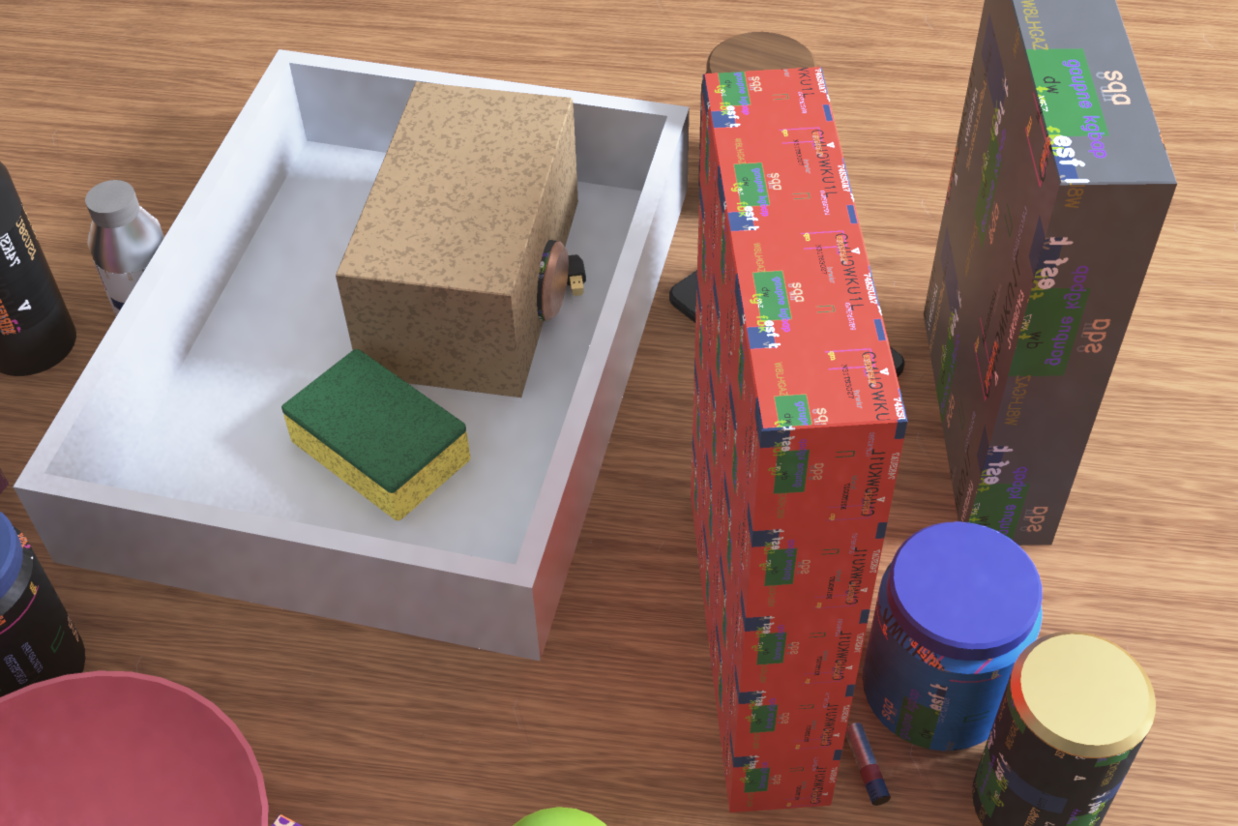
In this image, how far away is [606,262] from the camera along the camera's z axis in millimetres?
1062

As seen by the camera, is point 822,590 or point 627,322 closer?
point 822,590

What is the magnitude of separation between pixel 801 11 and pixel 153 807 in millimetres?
791

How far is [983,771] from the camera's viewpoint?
77.8cm

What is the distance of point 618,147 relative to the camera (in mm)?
1081

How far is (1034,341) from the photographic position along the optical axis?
0.771 meters

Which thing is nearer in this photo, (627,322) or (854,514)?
(854,514)

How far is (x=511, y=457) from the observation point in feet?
3.134

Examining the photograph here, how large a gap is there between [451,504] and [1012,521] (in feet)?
1.089

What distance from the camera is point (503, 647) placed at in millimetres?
865

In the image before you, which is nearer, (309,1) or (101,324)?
(101,324)

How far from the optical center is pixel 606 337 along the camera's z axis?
3.021 ft

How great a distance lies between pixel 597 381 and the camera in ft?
2.949

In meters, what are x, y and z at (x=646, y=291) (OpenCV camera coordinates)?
(0.018, -0.080, 1.010)

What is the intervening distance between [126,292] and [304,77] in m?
0.217

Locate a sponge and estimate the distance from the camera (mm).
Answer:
(377, 433), 925 mm

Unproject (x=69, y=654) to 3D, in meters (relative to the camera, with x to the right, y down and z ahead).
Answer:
(-0.300, 0.132, 0.841)

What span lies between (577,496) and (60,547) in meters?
0.304
